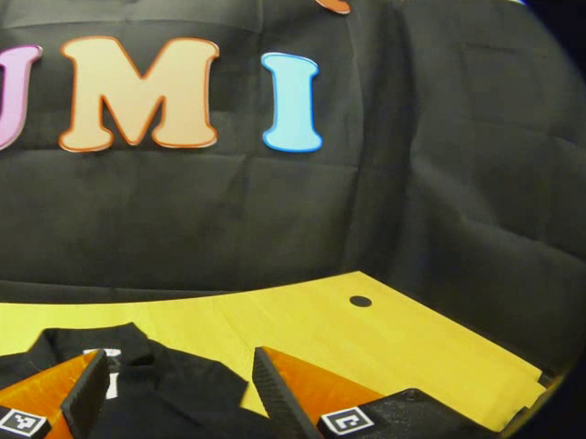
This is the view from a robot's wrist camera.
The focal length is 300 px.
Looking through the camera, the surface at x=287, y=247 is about 71 cm away.
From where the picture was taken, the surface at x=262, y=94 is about 62 cm away.
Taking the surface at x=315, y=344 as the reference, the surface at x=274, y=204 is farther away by 27 cm.
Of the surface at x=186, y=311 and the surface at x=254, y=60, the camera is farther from the surface at x=254, y=60.
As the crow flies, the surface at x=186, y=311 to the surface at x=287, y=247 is 33 cm.
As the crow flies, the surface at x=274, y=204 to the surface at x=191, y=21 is 54 cm.
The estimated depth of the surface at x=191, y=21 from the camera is 50 cm.
